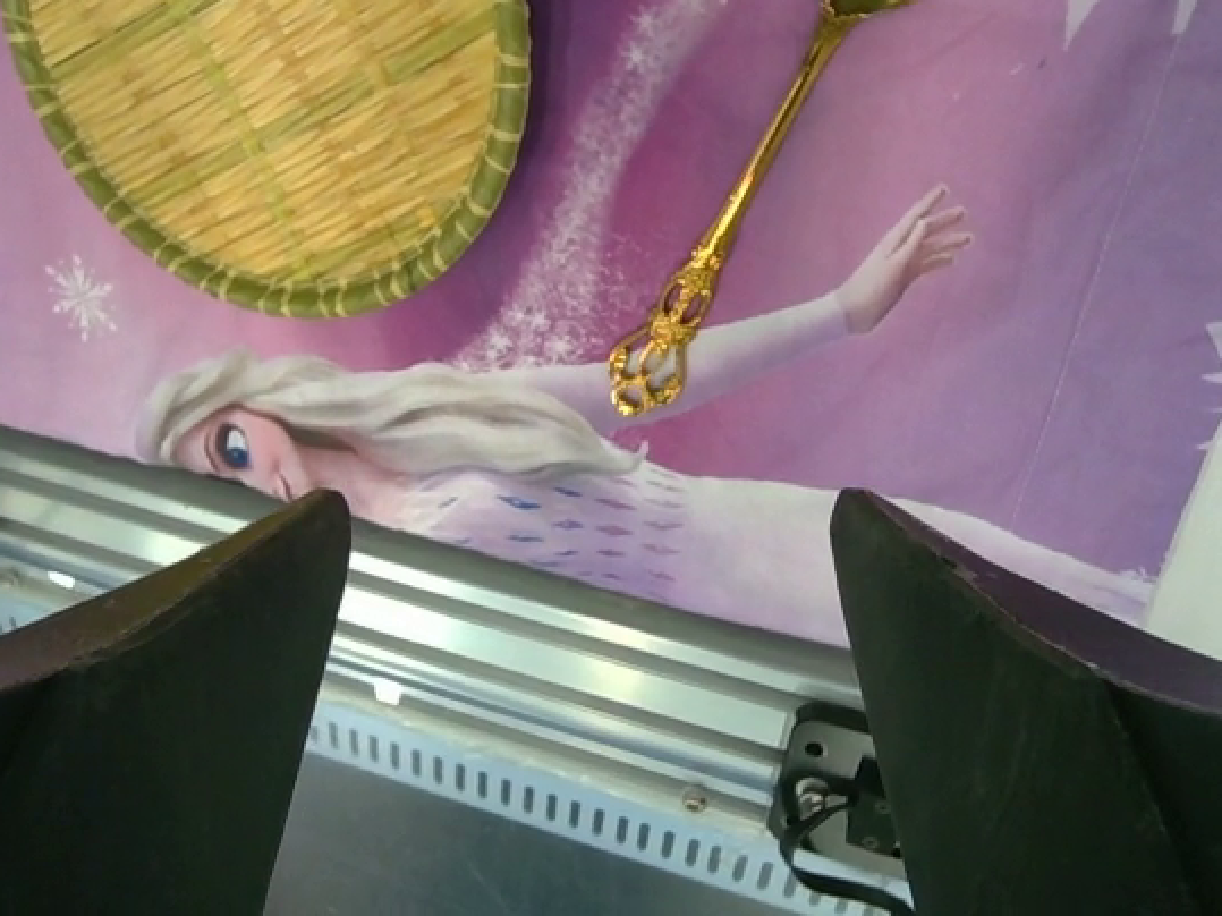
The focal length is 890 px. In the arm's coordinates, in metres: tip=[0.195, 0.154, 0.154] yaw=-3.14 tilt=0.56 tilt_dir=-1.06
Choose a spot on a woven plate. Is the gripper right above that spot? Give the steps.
Woven plate: at (270, 21)
Where the gripper would land: (724, 279)
Gap right in the image ≈ -0.144 m
Gap up in the image ≈ 0.071 m
Image right, in the arm's axes = (cos(yaw), sin(yaw)) = (cos(-3.14), sin(-3.14)) = (-1.000, -0.002)
Image up, in the arm's axes = (-sin(yaw), cos(yaw)) = (0.002, -1.000)
Move = gap right × image right + gap up × image up = -0.144 × (-1.000, -0.002) + 0.071 × (0.002, -1.000) = (0.144, -0.071) m
Target = tip + move = (0.195, 0.154) + (0.144, -0.071) = (0.339, 0.083) m
Distance to move = √(0.144² + (-0.071)²) = 0.161 m
Lined up (within 0.02 m)? 0.161 ≥ 0.02, so no
